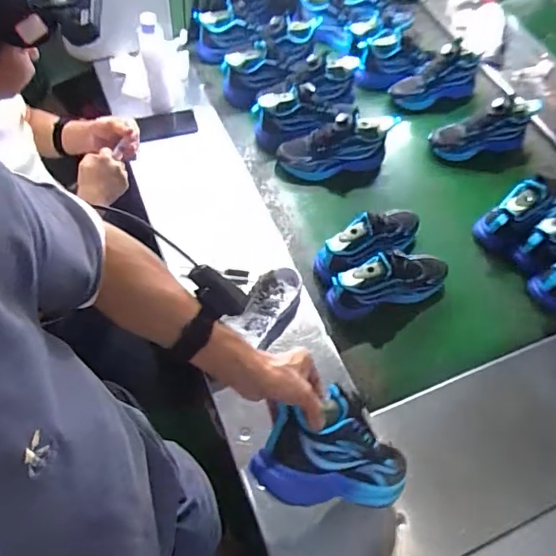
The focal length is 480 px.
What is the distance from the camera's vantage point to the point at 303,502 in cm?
56.9

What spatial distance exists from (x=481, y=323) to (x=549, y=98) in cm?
76.3

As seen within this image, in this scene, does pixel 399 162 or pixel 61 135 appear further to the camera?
pixel 399 162

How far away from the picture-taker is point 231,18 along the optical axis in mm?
1296

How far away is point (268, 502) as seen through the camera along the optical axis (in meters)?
0.747

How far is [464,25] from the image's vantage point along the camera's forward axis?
152.7 centimetres

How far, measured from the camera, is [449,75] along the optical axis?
1245 millimetres

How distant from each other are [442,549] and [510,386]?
0.295 meters

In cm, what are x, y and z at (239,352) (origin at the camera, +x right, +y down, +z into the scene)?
(-4.2, 8.1, 51.5)

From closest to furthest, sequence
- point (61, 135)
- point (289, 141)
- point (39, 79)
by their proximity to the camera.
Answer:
point (61, 135), point (289, 141), point (39, 79)

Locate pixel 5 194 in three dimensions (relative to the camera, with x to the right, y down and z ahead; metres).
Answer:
(-0.137, -0.042, 0.239)

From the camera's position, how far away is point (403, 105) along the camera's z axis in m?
1.276

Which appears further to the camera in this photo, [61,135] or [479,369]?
[61,135]

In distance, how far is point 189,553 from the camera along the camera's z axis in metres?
0.835

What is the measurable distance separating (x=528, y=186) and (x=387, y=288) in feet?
1.338

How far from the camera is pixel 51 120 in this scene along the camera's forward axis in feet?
3.314

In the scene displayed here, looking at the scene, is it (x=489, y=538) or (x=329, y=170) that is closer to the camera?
(x=489, y=538)

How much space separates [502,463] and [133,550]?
0.647 m

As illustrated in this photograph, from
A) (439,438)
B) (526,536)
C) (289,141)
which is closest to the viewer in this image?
(526,536)

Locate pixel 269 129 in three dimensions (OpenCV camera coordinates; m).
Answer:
(-0.020, -0.353, 1.133)

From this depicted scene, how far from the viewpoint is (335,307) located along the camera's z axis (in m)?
0.921

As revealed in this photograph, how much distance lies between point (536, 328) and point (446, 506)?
0.443 meters

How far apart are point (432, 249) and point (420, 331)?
22.9 centimetres
